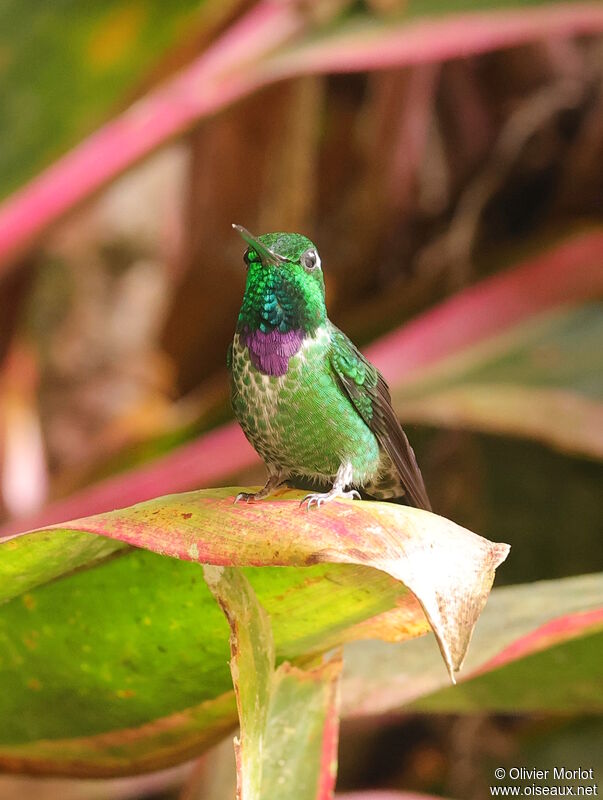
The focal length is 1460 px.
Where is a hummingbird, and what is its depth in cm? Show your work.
Location: (311, 385)
Edge pixels: (239, 225), (359, 495)
Size in the image = sqrt((359 - 239)^2 + (495 - 225)^2) = 295 px
Physical size: about 6.1 cm
Depth = focal length * physical size / size in the image = 1460 * 6.1 / 295 = 30.2 cm
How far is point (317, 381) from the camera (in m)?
0.301
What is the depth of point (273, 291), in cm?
29.3
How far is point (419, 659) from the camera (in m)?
0.313
